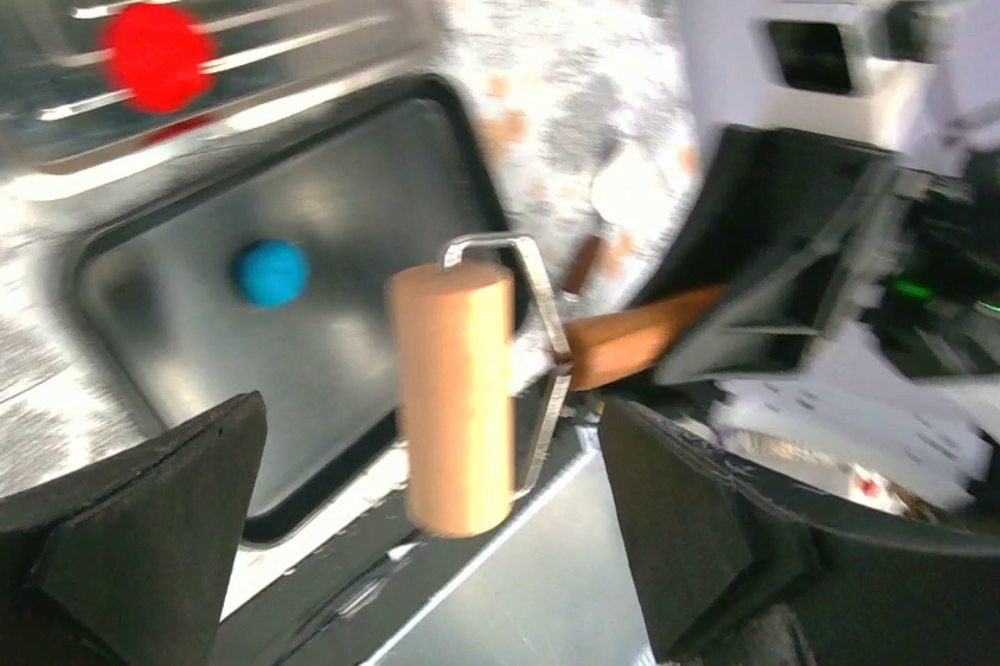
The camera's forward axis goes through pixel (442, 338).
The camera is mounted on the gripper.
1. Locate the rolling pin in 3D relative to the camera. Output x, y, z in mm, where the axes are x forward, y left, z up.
(185, -2, 12)
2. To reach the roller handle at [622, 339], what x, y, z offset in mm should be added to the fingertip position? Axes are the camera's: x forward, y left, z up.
(92, -75, 18)
